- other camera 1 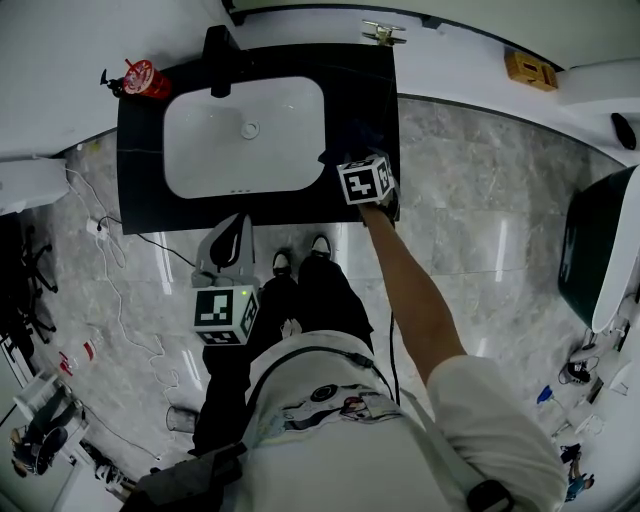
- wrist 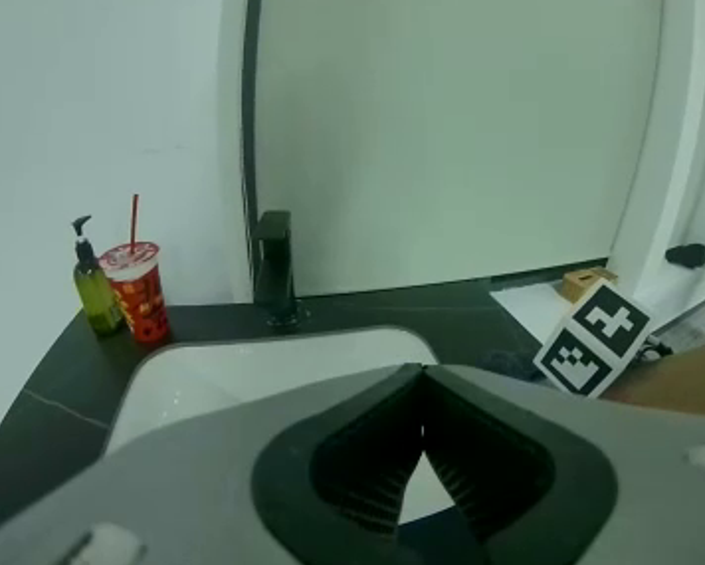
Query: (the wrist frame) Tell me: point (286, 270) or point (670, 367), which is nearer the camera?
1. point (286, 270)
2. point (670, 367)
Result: 2
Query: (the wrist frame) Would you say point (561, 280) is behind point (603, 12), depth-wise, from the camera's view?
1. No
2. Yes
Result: 2
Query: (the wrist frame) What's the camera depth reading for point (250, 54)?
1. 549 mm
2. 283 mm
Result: 1
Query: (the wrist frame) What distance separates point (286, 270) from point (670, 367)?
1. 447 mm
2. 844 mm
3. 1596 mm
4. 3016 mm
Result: 1
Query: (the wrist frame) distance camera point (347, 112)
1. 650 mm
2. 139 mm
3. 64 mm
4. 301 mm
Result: 1
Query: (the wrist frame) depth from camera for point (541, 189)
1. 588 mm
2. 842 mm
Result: 2
